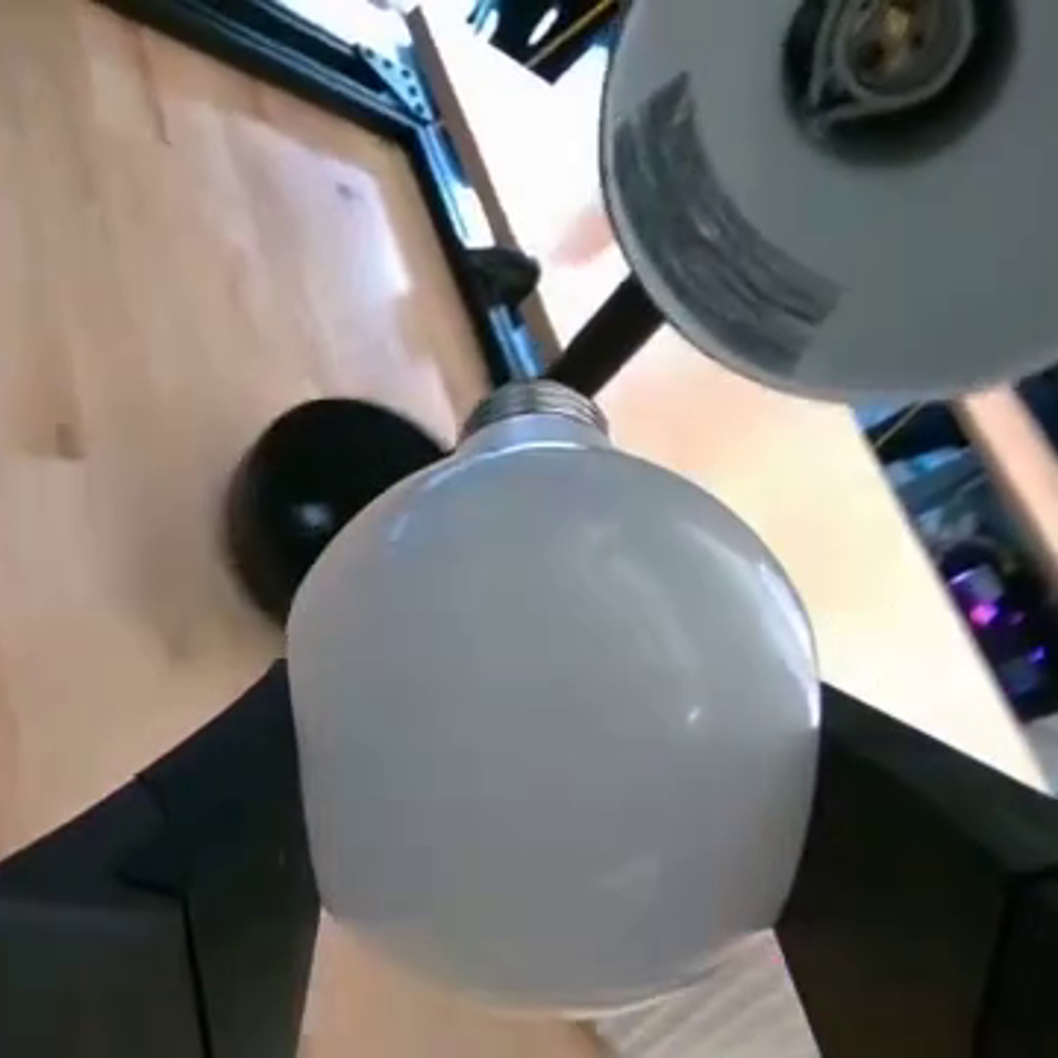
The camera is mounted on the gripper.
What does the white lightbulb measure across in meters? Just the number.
0.052
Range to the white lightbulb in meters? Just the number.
0.079
